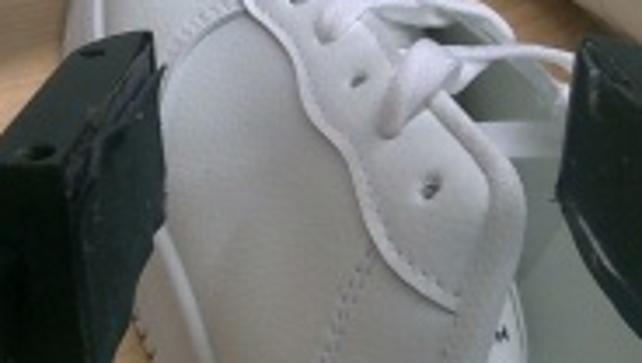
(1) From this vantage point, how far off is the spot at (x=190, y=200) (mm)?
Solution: roughly 162 mm
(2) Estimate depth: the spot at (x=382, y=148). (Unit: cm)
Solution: roughly 12.8 cm
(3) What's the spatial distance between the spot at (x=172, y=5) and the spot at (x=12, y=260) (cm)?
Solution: roughly 11.1 cm
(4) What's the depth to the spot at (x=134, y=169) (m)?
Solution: roughly 0.095 m
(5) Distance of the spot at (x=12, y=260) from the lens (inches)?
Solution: roughly 3.0 in
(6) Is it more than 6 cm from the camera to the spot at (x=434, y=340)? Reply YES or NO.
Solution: YES
